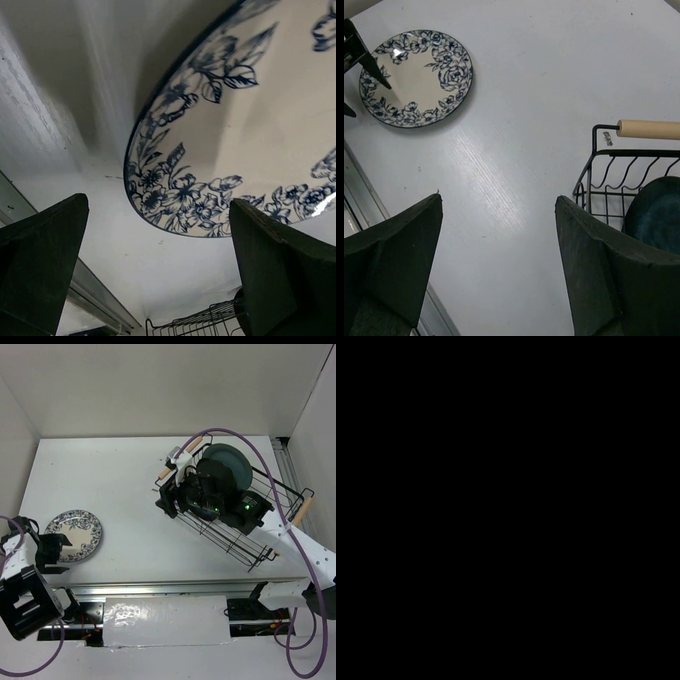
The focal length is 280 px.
Do you know how far the fingertips are from the dark navy plate near (674, 217)? Report lengths in cm. Leave out the unit.
Answer: 29.0
